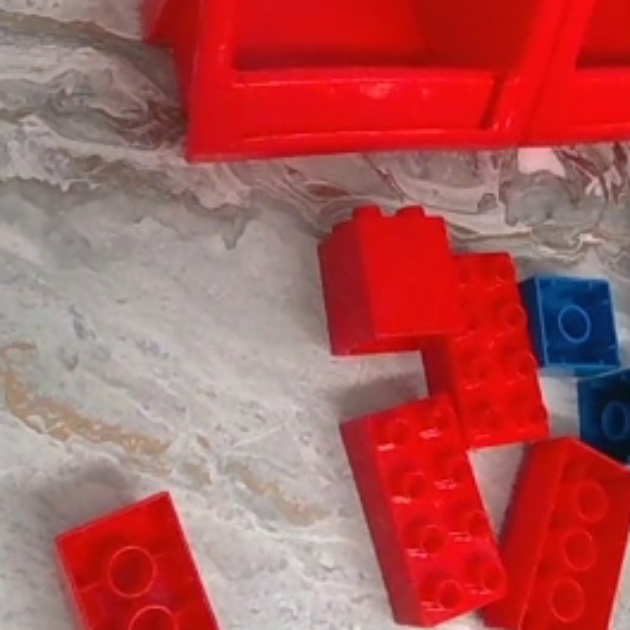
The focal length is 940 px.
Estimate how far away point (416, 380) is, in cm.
31.4
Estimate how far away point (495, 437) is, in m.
0.30
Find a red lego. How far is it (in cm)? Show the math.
Pixel: (573, 495)
Endpoints: (504, 534), (620, 562)
Size in the image = sqrt((620 - 504)^2 + (562 - 534)^2) = 119 px
True size ≈ 3.8 cm
Distance = focal length * true size / size in the image = 940 * 3.8 / 119 = 30.0 cm
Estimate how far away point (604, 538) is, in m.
0.30
